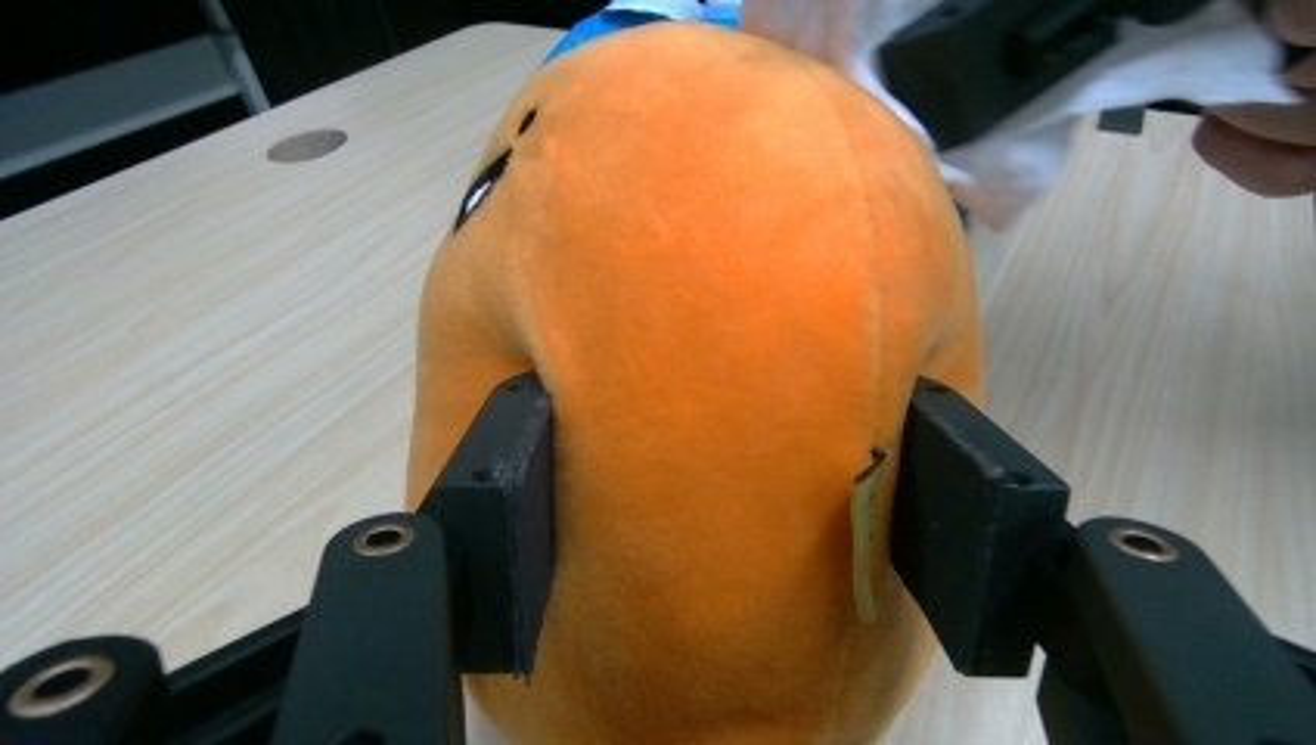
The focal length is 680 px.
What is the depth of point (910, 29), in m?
0.115
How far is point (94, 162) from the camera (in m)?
1.631
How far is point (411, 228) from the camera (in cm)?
34.2
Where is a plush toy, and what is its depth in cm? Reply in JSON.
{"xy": [699, 259], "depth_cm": 8.1}
